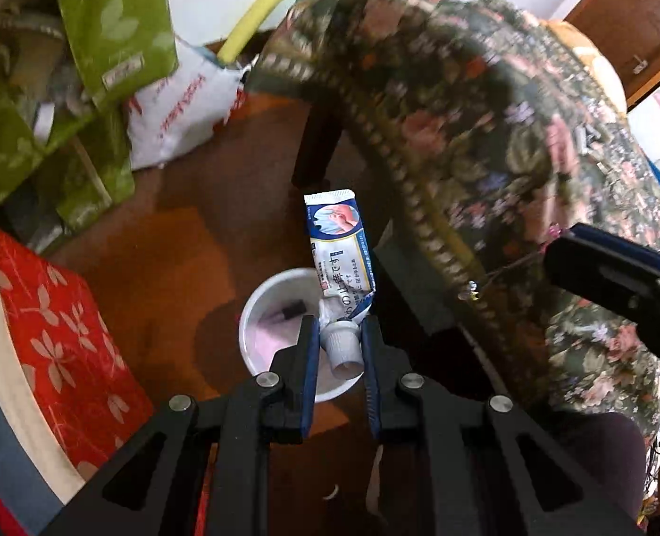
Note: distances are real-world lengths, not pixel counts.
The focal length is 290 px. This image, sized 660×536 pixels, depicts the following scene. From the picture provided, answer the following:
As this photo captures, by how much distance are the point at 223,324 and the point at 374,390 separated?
515mm

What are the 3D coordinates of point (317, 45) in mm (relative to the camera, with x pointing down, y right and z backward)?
(-265, -18, -272)

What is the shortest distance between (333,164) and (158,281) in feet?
1.638

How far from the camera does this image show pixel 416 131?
26.7cm

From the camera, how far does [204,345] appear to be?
1.690 ft

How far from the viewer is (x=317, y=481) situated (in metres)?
0.480

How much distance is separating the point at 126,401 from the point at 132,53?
1.684ft

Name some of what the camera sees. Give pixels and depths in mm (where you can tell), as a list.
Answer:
- white bin (266, 321): 532 mm
- squeezed blue-and-white tube (339, 251): 138 mm
- red flowered box (63, 326)

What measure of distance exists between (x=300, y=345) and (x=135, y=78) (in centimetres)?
39.2

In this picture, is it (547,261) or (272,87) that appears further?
(272,87)

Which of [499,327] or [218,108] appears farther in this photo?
[218,108]

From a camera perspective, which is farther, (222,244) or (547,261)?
(222,244)

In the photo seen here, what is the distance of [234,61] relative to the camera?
701 millimetres

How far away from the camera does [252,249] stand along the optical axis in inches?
23.36

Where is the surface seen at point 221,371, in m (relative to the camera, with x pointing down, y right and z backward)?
(0.202, -0.210, -0.510)

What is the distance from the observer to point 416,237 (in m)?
0.281

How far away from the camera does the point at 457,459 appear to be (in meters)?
0.049

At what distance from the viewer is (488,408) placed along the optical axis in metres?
0.064
